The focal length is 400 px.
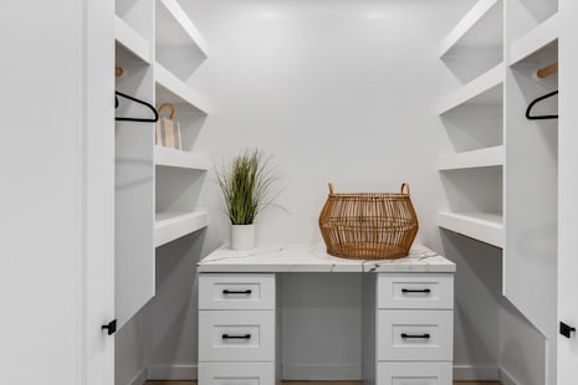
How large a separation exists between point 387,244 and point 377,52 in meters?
1.24

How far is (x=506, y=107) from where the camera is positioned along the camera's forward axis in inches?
61.5

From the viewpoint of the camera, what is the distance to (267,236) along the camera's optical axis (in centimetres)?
261

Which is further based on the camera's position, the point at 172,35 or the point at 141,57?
the point at 172,35

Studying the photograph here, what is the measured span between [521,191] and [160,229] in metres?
1.51

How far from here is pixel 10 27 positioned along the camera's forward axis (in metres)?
0.65

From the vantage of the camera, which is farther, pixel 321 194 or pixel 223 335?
pixel 321 194

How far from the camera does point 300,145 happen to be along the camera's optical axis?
8.45 ft

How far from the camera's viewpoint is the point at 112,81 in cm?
100

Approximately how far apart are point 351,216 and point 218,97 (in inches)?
45.5

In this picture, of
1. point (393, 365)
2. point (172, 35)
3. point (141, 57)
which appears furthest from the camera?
point (172, 35)

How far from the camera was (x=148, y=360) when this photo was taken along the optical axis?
8.69 feet

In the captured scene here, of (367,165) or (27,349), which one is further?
(367,165)

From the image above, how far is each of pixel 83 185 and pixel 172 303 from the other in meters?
1.95

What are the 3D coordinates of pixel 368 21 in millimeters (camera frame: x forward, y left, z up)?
(2521, -513, 1094)

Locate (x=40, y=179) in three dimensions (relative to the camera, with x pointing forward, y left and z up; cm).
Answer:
(72, 42, 2)

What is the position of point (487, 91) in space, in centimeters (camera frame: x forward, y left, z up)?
(187, -96, 49)

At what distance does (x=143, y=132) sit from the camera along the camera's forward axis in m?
1.70

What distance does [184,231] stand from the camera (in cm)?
214

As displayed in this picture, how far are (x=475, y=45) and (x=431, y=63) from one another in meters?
0.28

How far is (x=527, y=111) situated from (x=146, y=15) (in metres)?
1.59

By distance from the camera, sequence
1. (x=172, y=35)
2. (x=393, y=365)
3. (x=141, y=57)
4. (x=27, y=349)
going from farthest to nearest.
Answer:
1. (x=172, y=35)
2. (x=393, y=365)
3. (x=141, y=57)
4. (x=27, y=349)

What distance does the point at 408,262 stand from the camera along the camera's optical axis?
2026 millimetres
